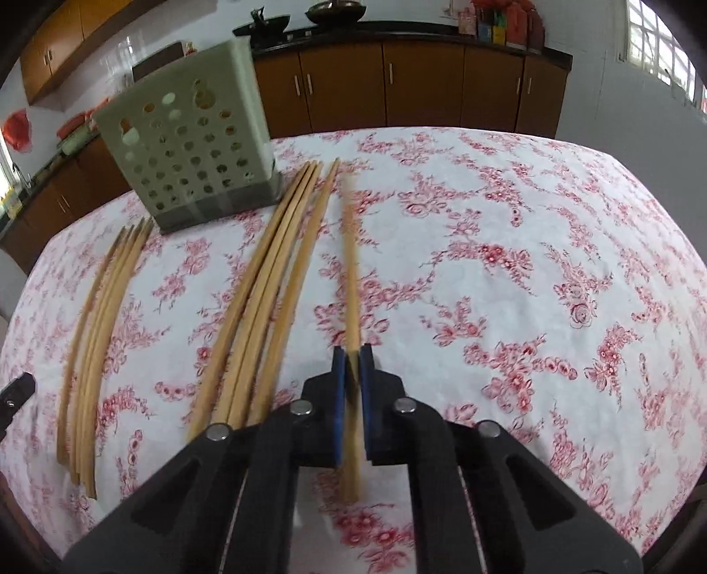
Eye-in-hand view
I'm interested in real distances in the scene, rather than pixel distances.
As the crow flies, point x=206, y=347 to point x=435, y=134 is 33 cm.
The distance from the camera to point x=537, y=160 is 25 cm.
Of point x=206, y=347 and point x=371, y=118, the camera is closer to point x=206, y=347.
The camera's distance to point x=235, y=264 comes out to 18 cm.
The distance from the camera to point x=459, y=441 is 7 cm.
